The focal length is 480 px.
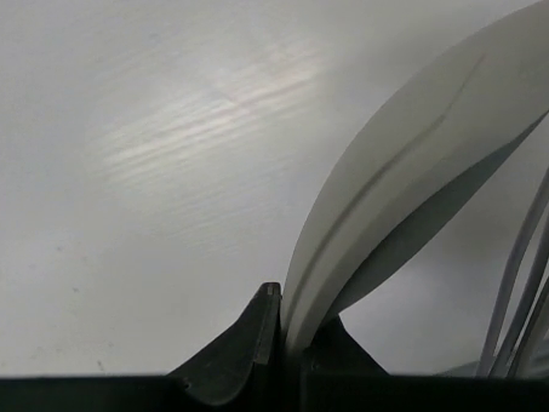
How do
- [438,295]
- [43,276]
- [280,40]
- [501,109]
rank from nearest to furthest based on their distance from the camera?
[501,109], [280,40], [438,295], [43,276]

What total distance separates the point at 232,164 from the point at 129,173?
64 mm

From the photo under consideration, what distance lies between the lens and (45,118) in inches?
11.74

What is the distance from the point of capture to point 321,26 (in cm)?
26.5

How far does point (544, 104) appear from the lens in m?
0.075

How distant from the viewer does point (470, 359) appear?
30.0 cm

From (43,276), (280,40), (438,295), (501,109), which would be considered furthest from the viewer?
(43,276)

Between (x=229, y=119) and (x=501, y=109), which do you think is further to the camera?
(x=229, y=119)

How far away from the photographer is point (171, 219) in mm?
304

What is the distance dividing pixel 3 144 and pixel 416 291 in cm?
27.0

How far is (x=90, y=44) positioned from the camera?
0.934 ft

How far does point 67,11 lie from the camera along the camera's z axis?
0.925ft

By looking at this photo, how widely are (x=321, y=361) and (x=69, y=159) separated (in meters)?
0.262

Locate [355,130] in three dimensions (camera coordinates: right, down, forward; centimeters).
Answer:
(4.7, -4.3, 27.6)

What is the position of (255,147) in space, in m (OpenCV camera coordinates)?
(-0.011, -0.034, 0.286)

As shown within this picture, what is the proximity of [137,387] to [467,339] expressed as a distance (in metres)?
0.305

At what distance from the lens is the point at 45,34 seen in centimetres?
28.7

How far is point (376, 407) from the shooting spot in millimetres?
31

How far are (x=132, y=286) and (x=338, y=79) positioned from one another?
7.30 inches

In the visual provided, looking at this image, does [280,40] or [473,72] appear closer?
[473,72]

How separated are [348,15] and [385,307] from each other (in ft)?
0.574

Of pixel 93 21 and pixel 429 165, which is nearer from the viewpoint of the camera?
pixel 429 165

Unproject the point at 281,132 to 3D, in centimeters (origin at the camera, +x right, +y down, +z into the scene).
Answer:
(0.5, -4.2, 28.2)
